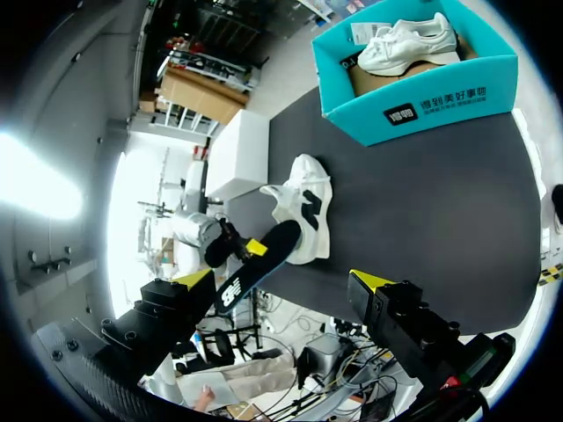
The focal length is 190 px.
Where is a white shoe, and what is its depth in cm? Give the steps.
Position in the image: (303, 198)
Opposite edges: (276, 221), (330, 200)
Size in pixels = sqrt((330 - 276)^2 + (221 - 200)^2) = 58 px
Real size: about 14.4 cm
Depth = focal length * real size / size in pixels = 190 * 14.4 / 58 = 47.2 cm
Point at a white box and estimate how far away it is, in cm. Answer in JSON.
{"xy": [237, 170], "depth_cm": 62.7}
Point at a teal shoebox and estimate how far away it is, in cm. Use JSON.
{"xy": [378, 109], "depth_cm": 25.1}
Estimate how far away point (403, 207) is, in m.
0.31
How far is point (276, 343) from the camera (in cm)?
164.3
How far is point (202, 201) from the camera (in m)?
1.71
